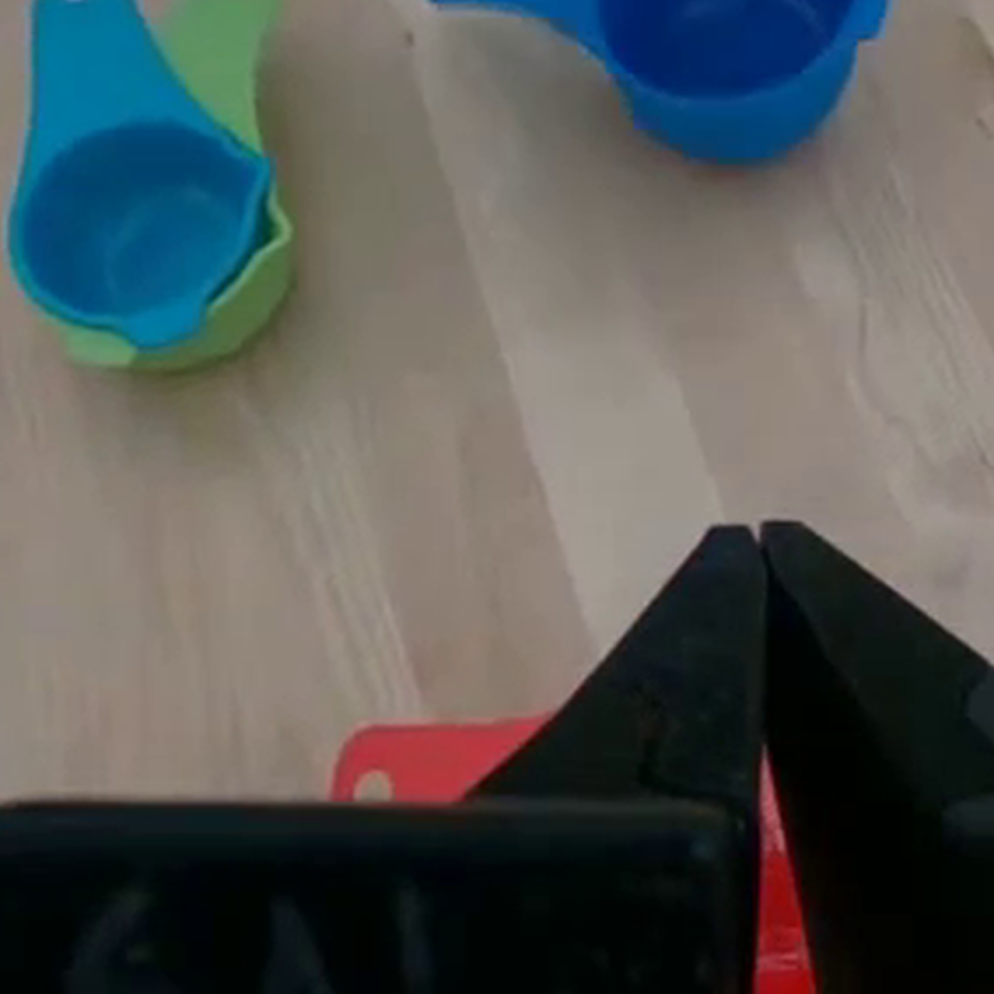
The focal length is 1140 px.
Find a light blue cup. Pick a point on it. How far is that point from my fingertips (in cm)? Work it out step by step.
Where the fingertips would meet: at (750, 571), depth ~ 10.9 cm
Light blue cup: at (138, 225), depth ~ 32.5 cm
Ahead = object depth - fingertip depth = 32.5 - 10.9 = 21.6 cm
Right of the fingertips ~ -15.5 cm
Down from the fingertips ~ -6.2 cm
Total distance = sqrt(ahead**2 + right**2 + down**2) = sqrt(21.6**2 + (-15.5)**2 + (-6.2)**2) = 27.3 cm
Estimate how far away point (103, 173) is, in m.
0.316
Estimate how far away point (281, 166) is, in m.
0.356
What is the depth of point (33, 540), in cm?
30.9
